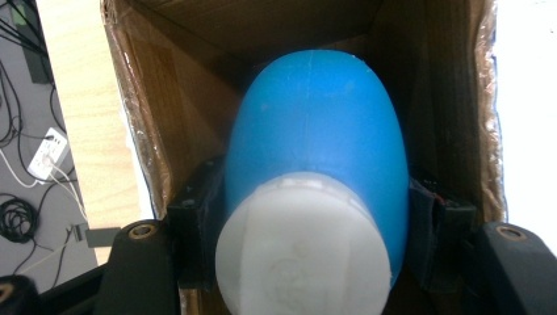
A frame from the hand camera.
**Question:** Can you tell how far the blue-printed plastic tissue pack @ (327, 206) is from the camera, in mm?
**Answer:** I can't find the blue-printed plastic tissue pack in this picture.

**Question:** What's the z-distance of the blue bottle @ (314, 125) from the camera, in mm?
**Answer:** Maybe 78 millimetres.

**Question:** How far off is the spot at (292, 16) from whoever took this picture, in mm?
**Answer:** 139 millimetres or so.

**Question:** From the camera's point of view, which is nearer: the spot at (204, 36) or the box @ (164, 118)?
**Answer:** The box @ (164, 118) is the nearer one.

